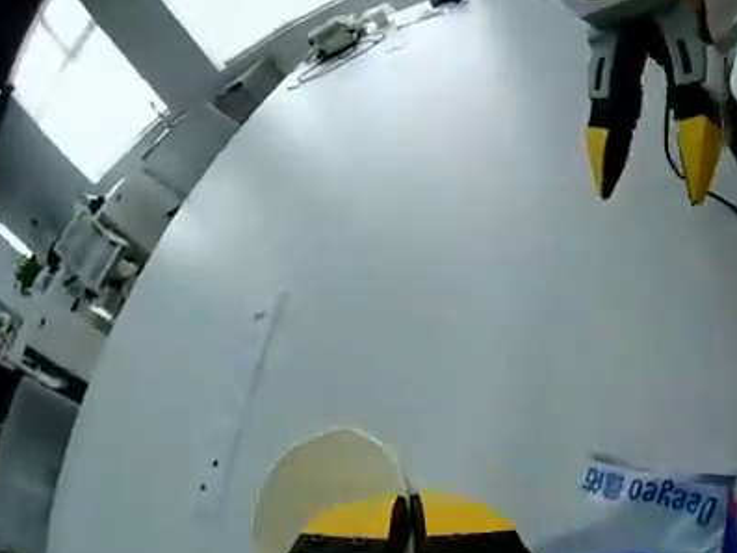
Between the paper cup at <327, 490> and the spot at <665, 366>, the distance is 25.0 cm.
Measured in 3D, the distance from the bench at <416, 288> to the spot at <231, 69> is 266.0 cm.
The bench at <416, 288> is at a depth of 39.0 cm.
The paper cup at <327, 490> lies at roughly 12.5 cm from the camera.
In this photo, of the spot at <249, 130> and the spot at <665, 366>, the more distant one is the spot at <249, 130>.
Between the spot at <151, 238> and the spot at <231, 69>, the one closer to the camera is the spot at <231, 69>.
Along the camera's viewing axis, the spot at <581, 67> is 52.3 cm out.
